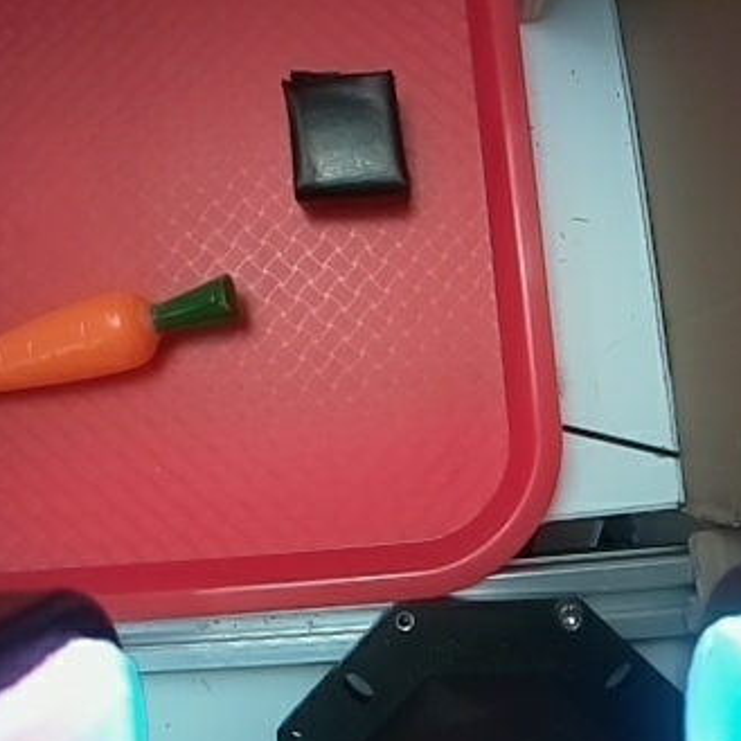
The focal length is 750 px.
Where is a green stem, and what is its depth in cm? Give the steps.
Location: (197, 305)
Endpoints: (155, 323), (238, 295)
Apparent size = √((238 − 155)² + (323 − 295)²) = 88 px
True size ≈ 3.3 cm
Depth = focal length × true size / apparent size = 750 × 3.3 / 88 = 28.1 cm
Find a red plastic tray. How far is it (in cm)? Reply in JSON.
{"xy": [528, 269], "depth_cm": 27.6}
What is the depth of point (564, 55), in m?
0.289
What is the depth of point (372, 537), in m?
0.283
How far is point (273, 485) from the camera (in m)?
0.284
